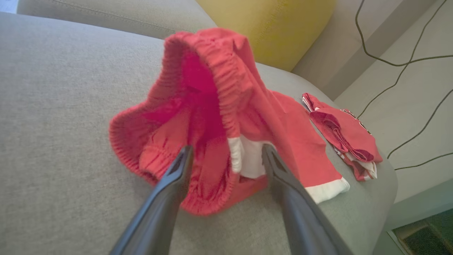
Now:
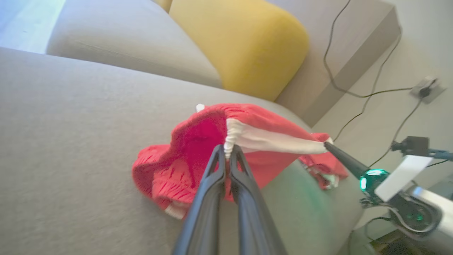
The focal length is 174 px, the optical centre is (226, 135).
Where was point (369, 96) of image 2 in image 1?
[406, 65]
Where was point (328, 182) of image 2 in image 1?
[366, 172]
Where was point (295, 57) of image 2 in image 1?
[321, 15]
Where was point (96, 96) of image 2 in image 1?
[47, 59]
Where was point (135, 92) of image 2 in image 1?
[109, 54]
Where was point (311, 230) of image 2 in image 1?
[350, 238]
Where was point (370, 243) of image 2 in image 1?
[393, 230]
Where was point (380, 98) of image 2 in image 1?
[419, 66]
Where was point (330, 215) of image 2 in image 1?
[368, 213]
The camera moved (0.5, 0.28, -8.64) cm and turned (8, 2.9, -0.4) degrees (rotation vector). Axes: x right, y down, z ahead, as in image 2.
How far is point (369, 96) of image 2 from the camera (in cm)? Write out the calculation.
Same point in image 1: (406, 65)
Lens distortion: too large to triangulate
Depth ≈ 85.1 cm
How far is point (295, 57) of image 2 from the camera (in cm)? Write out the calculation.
Same point in image 1: (321, 15)
Lens distortion: small
Without the rotation = (321, 15) rotated by (-8, -2.9, 0.4) degrees = (304, 51)
Shift in x = 304 - 295 = 9 px, too small to triangulate
Depth ≈ 77.6 cm
